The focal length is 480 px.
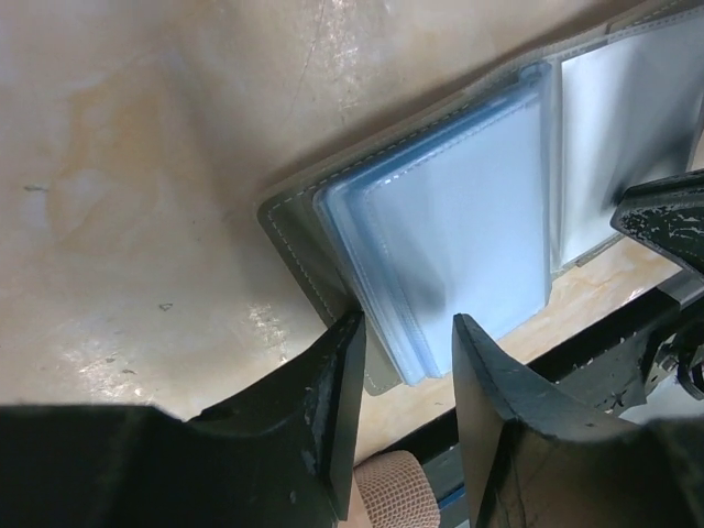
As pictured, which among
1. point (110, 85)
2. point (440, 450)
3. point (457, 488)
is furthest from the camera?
point (457, 488)

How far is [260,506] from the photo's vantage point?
0.058m

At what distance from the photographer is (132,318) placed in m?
0.121

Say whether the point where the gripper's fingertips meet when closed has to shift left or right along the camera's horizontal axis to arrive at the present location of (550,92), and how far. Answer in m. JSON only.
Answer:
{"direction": "right", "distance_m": 0.036}

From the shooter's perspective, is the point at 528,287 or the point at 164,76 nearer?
the point at 164,76

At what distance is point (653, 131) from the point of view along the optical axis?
151mm

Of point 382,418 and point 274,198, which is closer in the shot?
point 274,198

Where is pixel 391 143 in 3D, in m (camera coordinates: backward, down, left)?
(-0.117, -0.030, -0.010)

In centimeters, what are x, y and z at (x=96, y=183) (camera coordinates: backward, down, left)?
(-9.9, -1.6, 5.0)

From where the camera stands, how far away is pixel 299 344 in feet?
0.501

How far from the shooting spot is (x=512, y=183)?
0.131 meters

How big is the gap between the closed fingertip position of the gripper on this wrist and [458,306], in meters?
0.019

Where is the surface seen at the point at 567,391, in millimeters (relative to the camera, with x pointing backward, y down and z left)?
(-277, 78, -131)

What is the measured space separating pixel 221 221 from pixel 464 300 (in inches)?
3.12

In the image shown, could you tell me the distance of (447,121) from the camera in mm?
116

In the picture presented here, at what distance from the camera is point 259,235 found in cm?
12.1

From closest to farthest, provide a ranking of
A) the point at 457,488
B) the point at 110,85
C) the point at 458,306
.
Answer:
the point at 110,85 → the point at 458,306 → the point at 457,488

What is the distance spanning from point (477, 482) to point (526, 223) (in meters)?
0.083

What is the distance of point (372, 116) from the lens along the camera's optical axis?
11.3cm

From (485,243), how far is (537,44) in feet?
0.185

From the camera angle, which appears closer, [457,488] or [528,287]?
[528,287]

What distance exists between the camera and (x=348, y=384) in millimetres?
111

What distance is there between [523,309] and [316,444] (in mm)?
119

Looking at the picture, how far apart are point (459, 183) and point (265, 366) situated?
0.082m

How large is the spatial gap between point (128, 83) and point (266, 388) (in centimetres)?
6.1

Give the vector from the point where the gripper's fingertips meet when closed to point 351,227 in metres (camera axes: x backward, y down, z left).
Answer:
(0.031, -0.028, 0.017)

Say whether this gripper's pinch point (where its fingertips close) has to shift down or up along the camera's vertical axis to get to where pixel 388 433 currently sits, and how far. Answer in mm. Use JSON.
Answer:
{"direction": "down", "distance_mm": 58}
